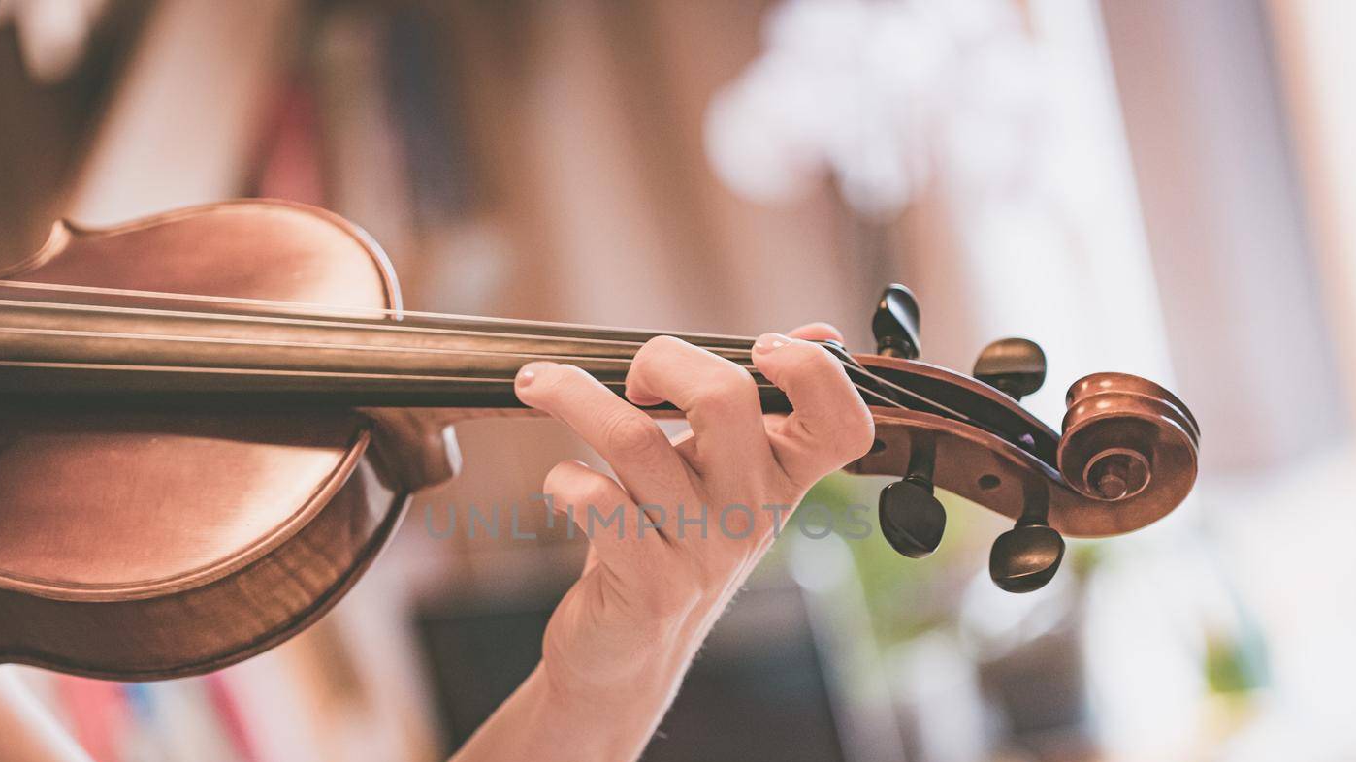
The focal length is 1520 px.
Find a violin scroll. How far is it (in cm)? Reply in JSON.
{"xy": [1015, 449], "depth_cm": 43.2}
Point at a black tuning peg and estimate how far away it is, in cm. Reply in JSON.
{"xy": [913, 509], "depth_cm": 41.1}
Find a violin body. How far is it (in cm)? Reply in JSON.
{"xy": [161, 476], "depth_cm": 45.8}
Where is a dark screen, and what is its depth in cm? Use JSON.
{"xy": [703, 751], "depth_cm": 95.1}
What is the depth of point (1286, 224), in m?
1.171
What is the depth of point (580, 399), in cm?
41.0
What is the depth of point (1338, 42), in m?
1.107
